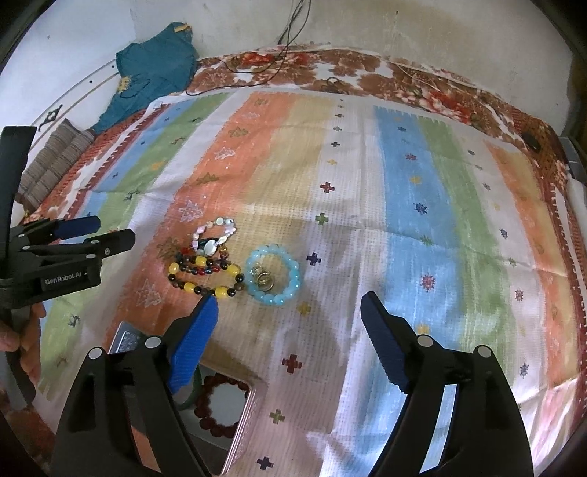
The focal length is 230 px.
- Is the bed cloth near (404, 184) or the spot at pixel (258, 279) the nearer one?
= spot at pixel (258, 279)
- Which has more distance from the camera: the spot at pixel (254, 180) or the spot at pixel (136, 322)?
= spot at pixel (254, 180)
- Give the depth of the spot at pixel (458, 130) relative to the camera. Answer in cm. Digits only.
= 42.7
